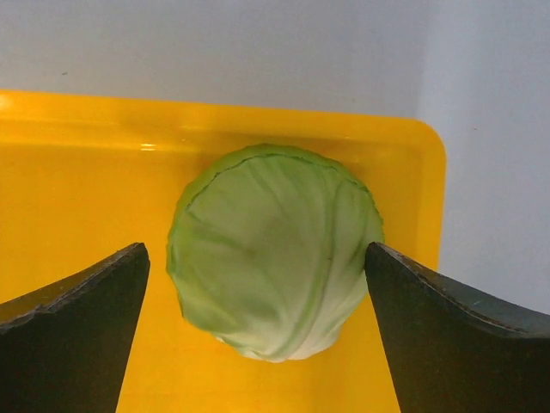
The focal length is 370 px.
If you read the photo like a line of Hebrew text, does the yellow tray at (20, 172) come after or before the middle?
=> After
Which side edge of the image, right or left, would the yellow tray at (20, 172) reach if pushed sideways along the longest route out?
=> Right
